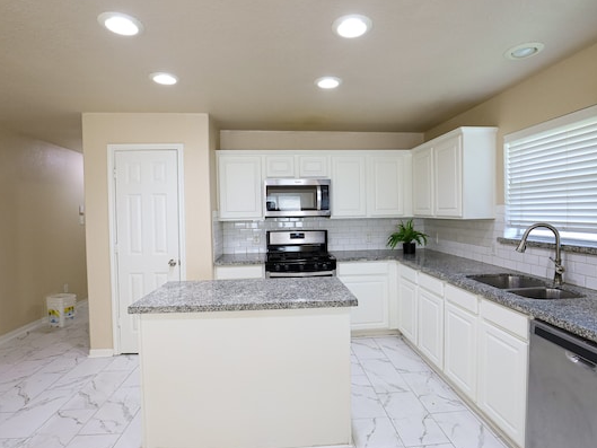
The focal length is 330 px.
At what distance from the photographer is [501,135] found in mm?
2752

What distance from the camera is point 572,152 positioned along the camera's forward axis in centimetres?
212

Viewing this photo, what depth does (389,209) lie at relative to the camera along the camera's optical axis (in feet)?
12.7

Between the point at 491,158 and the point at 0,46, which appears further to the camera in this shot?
the point at 491,158

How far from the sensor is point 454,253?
352 centimetres

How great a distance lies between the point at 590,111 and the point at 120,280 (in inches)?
161

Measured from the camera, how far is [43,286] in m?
4.53

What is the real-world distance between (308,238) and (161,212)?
66.0 inches

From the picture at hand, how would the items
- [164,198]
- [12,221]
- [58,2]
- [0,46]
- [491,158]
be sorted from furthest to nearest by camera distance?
1. [12,221]
2. [164,198]
3. [491,158]
4. [0,46]
5. [58,2]

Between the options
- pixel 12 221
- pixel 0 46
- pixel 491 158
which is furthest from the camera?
pixel 12 221

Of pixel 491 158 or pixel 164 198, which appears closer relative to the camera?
pixel 491 158

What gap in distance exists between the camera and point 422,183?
11.7 feet

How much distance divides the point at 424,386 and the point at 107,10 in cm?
322

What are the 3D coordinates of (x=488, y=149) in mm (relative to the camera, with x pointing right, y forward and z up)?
(1685, 2812, 662)

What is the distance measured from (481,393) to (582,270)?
1.02 meters

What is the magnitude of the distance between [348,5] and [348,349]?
5.97 feet

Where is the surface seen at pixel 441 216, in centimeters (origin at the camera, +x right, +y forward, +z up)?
(143, 320, 8)

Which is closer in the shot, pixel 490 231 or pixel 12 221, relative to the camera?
pixel 490 231

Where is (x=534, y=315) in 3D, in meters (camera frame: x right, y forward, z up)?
(1.20, 1.62, -0.46)

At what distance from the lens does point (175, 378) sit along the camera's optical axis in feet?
6.13

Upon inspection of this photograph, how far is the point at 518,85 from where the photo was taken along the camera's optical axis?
2.52 metres

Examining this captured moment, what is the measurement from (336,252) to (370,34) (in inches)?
105

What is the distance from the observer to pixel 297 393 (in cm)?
189
